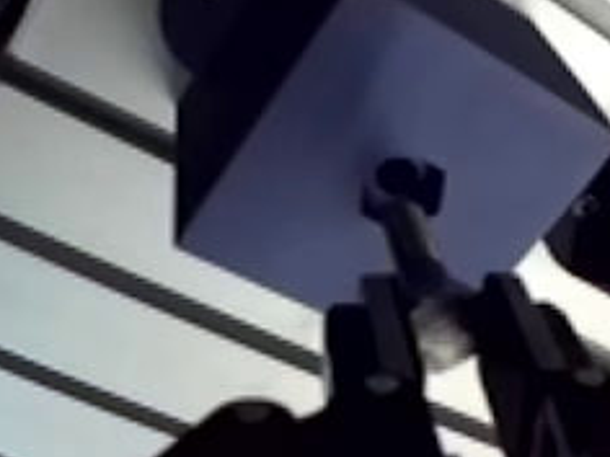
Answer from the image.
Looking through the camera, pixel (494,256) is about 233 mm away.
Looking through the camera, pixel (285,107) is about 206 mm away.
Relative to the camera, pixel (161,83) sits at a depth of 276 mm.
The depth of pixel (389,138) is 212 mm.
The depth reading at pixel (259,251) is 225 mm.
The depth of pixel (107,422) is 346 mm.
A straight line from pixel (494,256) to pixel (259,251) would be 56 mm long.
